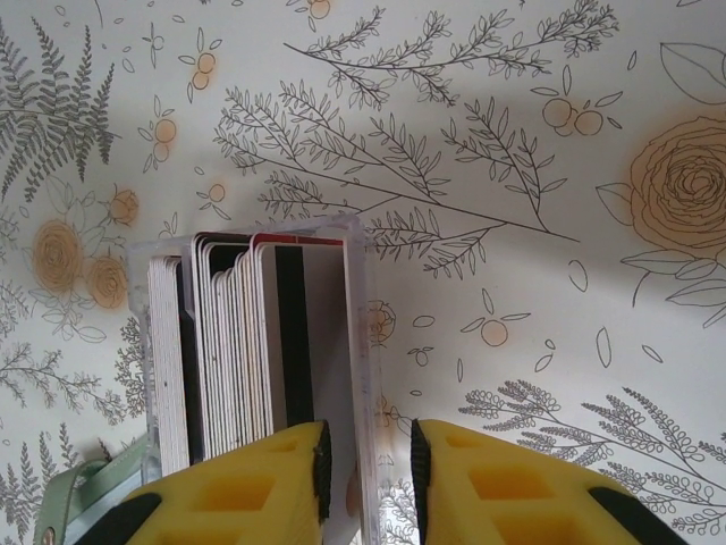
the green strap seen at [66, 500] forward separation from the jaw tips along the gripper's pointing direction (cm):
7.6
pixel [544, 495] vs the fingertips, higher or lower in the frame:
lower
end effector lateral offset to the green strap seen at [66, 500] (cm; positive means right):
-14.5
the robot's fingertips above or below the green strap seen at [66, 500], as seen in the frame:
above
